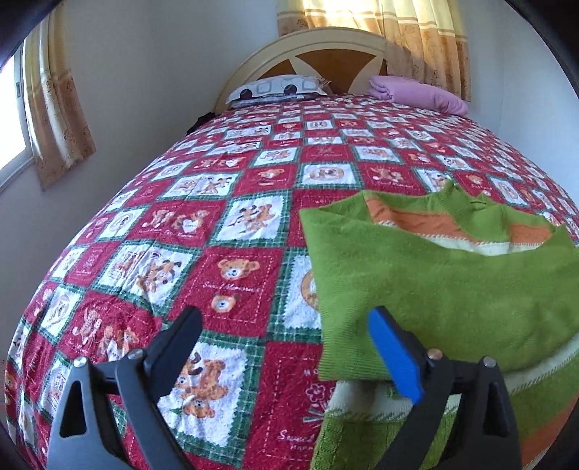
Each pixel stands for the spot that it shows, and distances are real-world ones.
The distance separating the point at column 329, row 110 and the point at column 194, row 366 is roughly 35 in.
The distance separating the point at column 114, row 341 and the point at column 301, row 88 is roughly 52 in.
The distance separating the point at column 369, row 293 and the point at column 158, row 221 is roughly 12 in.
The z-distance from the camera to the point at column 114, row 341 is 6 in.
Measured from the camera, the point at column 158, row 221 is 12 in away.
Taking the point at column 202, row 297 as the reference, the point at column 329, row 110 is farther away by 22 in.
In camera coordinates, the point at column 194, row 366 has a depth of 5 in.
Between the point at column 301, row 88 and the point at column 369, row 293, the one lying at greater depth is the point at column 301, row 88.
